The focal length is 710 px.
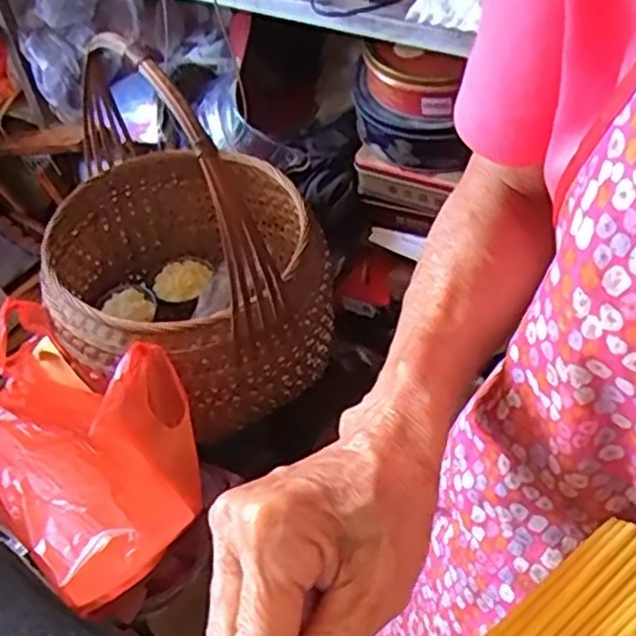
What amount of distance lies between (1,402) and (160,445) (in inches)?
12.02

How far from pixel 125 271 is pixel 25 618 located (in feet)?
2.30

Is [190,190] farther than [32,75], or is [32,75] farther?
[32,75]

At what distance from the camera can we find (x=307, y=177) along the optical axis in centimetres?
121.7

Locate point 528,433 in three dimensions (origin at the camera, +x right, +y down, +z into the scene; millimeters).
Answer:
(94, 52, 317)

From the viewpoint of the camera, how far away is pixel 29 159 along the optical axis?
152.5 centimetres

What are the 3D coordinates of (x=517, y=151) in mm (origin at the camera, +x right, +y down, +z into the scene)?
(87, -72, 323)

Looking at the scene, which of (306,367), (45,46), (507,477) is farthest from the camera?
(45,46)

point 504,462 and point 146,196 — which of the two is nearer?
point 504,462

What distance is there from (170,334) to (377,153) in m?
0.44

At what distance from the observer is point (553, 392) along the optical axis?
288mm

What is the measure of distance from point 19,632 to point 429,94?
3.900 ft

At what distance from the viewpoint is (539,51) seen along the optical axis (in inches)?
11.02

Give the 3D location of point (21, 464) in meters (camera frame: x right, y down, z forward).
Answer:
(-0.422, 0.209, 0.990)

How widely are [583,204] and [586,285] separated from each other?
0.03 metres

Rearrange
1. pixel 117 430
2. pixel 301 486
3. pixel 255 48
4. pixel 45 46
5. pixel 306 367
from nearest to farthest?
pixel 301 486 → pixel 117 430 → pixel 306 367 → pixel 255 48 → pixel 45 46

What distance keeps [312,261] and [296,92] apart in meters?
0.38

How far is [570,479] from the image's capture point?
0.30 m

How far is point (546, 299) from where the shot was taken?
28.0 centimetres

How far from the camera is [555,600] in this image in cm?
27.4

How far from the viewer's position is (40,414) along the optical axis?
0.95 metres

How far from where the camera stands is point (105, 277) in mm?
1267

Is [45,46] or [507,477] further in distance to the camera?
[45,46]
